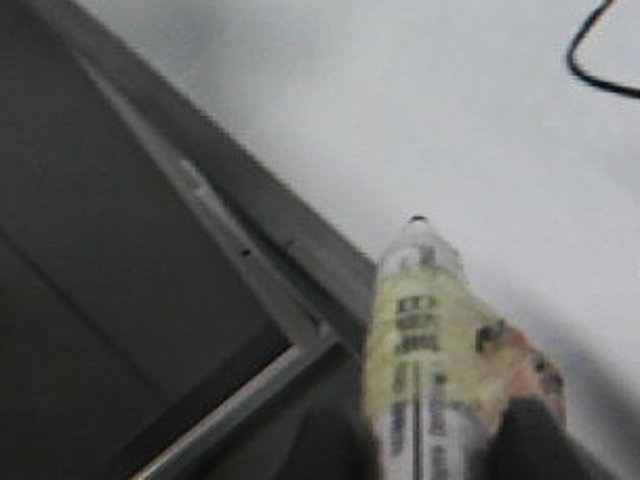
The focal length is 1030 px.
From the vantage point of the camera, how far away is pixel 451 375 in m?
0.114

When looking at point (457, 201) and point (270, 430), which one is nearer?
point (457, 201)

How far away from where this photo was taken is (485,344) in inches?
4.81

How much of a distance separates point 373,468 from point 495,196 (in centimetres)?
17.7

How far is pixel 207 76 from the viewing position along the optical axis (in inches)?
15.78

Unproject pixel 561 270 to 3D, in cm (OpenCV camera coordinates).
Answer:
(6.0, 0.8, 25.4)

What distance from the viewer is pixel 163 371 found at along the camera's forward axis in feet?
4.294

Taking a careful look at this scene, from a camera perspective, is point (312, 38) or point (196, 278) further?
point (196, 278)

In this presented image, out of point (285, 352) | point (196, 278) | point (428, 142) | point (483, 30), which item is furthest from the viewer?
point (285, 352)

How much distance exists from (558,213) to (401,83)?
0.235 feet

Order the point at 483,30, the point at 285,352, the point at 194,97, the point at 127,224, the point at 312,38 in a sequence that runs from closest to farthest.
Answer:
the point at 483,30, the point at 312,38, the point at 194,97, the point at 127,224, the point at 285,352

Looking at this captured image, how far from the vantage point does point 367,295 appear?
0.319 metres

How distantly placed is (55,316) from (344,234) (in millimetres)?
898

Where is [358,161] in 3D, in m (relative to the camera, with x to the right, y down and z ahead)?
(0.012, -0.025, 0.323)

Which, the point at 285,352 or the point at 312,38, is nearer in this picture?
the point at 312,38

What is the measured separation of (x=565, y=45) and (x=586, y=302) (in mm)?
63

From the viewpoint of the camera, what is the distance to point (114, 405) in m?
1.297

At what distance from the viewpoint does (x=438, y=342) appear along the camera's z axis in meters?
0.120

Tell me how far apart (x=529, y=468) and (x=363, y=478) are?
16mm

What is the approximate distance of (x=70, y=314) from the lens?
1189 millimetres

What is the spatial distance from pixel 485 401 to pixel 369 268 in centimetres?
20.9

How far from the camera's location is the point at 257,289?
127.8cm

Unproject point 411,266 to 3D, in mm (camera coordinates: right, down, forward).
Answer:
(12, 4, 139)
